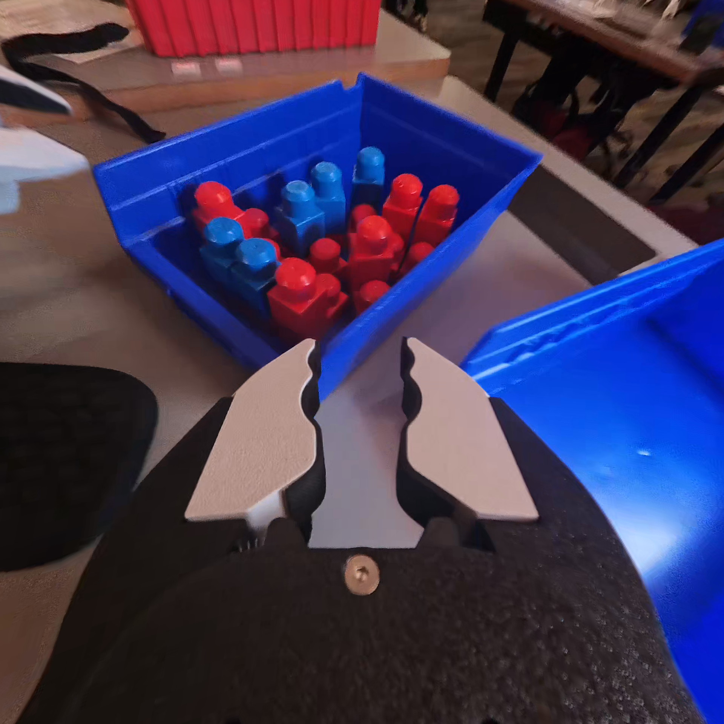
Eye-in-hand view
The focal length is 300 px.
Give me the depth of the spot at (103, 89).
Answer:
The spot at (103, 89) is at a depth of 15.8 inches.
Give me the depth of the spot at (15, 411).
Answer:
The spot at (15, 411) is at a depth of 7.9 inches.
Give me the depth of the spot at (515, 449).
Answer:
The spot at (515, 449) is at a depth of 3.0 inches.
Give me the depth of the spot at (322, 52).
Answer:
The spot at (322, 52) is at a depth of 21.1 inches.
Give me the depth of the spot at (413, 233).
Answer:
The spot at (413, 233) is at a depth of 11.3 inches.
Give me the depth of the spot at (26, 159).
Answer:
The spot at (26, 159) is at a depth of 6.5 inches.
